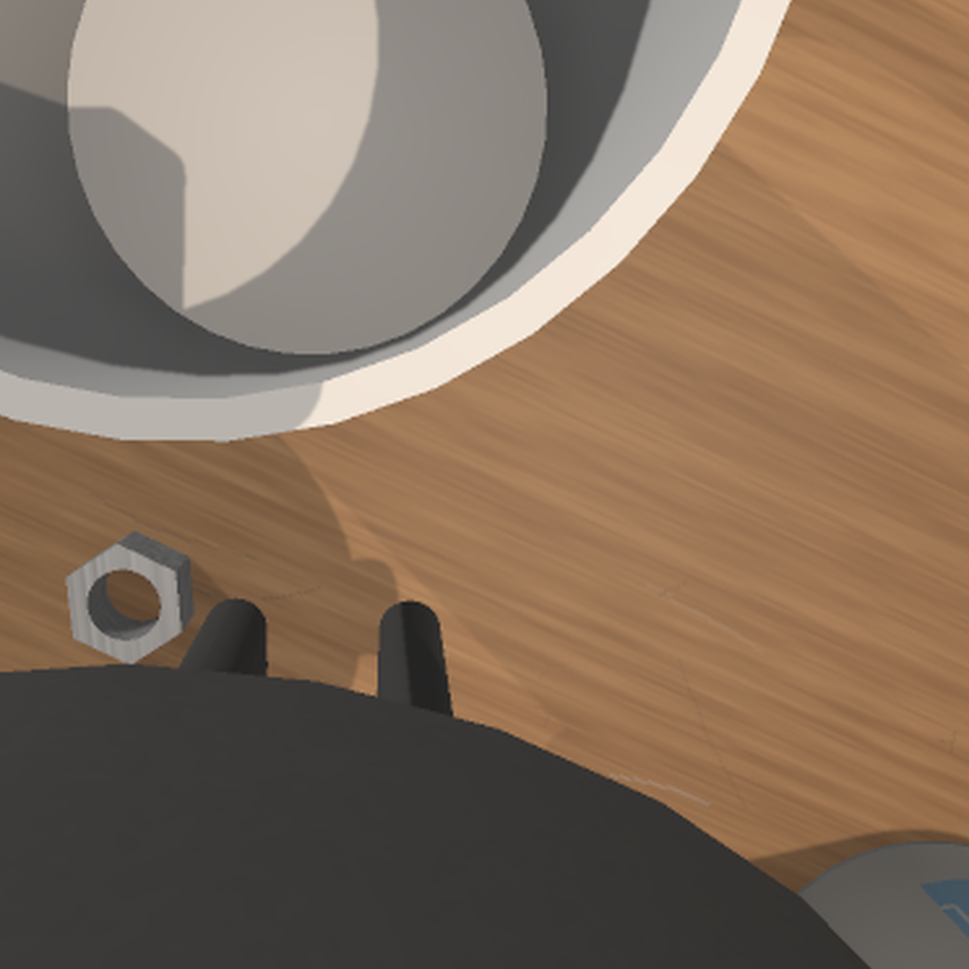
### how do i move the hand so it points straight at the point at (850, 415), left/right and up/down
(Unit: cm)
9cm right and 3cm up to line up with the point at (850, 415).

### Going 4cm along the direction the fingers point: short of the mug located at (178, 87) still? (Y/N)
N

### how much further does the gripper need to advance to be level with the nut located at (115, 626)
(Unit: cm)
About 2cm along the axis.

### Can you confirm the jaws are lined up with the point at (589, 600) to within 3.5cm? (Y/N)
N

